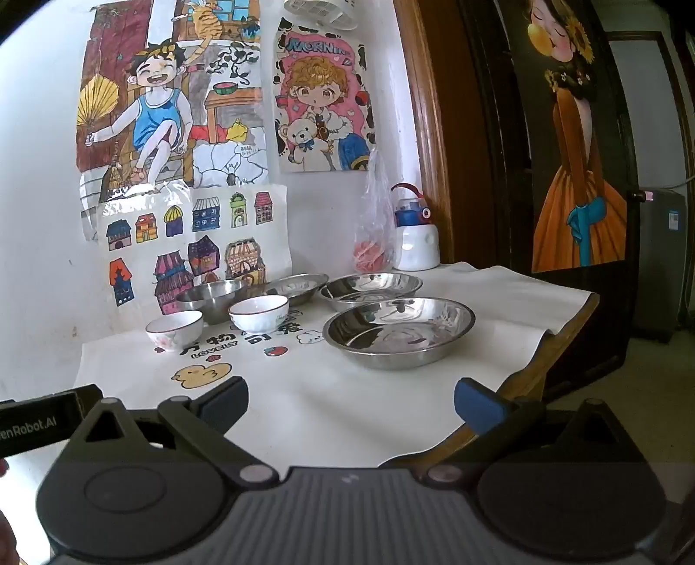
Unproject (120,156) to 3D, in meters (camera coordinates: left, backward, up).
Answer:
(0.402, -0.412, 0.253)

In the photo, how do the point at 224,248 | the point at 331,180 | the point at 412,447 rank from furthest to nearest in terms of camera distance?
the point at 331,180 → the point at 224,248 → the point at 412,447

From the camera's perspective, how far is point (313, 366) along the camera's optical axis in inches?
13.11

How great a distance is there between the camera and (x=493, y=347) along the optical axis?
32.1 centimetres

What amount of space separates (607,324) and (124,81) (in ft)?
5.668

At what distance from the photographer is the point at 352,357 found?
317mm

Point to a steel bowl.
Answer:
(213, 297)

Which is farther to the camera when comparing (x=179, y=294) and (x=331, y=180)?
(x=331, y=180)

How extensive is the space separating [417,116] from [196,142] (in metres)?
0.513

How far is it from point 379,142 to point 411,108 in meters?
0.127

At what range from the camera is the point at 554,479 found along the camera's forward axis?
0.045m

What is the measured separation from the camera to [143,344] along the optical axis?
42.6 cm

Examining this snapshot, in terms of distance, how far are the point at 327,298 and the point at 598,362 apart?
132.4 cm

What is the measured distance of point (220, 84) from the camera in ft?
1.588

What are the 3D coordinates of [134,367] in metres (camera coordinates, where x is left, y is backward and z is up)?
(0.287, -0.351, -0.087)

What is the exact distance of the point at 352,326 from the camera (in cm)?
38.4

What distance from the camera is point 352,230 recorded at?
73.4 centimetres

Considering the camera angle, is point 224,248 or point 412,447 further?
point 224,248
